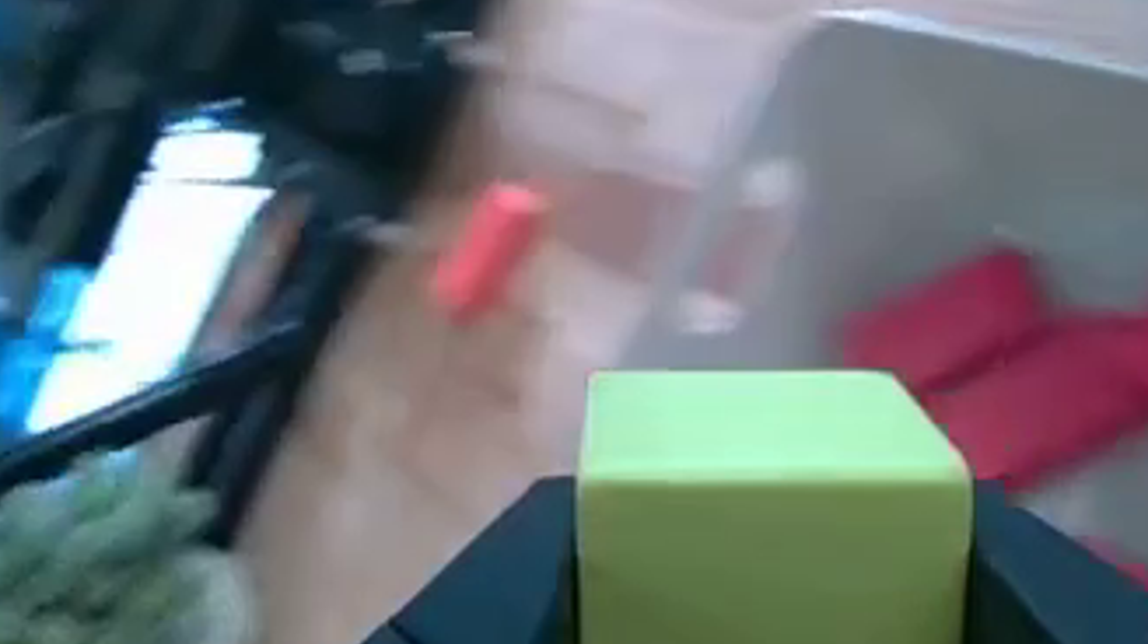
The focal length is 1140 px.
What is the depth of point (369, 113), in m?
0.602
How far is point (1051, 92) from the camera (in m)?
0.280
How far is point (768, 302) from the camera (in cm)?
35.5
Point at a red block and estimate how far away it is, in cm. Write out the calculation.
Pixel: (957, 320)
Edges: (925, 285), (965, 370)
Apparent size = √((965 - 925)² + (370 - 285)²) = 94 px
Actual size ≈ 2.9 cm
Distance from the camera = focal length × actual size / apparent size = 1140 × 2.9 / 94 = 35.2 cm
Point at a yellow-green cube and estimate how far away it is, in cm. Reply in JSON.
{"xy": [771, 481], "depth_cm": 8.7}
